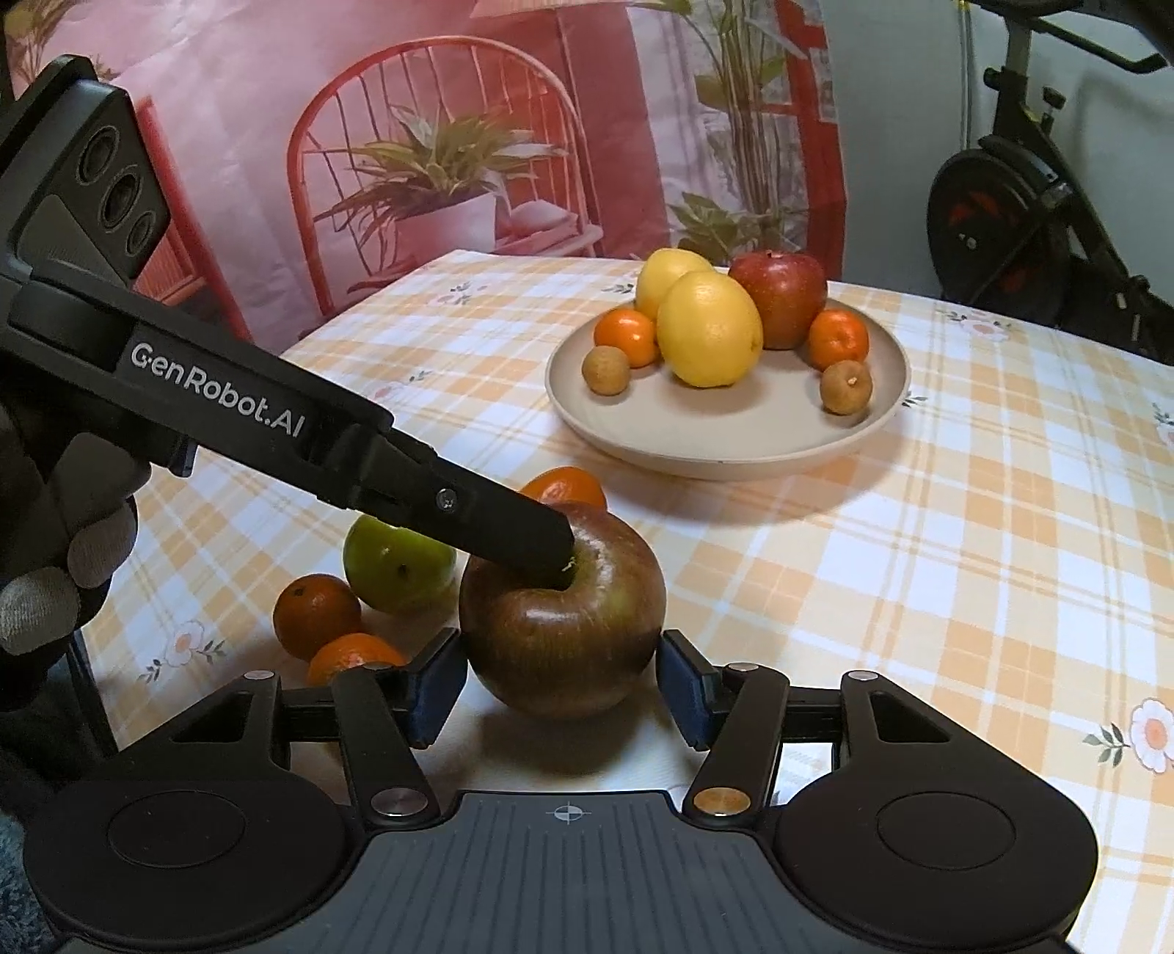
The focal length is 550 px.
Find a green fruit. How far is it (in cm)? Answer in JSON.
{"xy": [397, 571], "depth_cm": 19.8}
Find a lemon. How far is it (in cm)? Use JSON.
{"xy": [706, 323], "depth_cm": 25.0}
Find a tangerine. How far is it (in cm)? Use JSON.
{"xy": [315, 610], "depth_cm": 19.5}
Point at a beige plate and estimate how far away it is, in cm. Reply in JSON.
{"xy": [768, 425], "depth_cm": 25.2}
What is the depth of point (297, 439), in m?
0.084
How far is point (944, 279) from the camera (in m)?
1.049
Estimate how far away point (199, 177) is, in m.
0.490
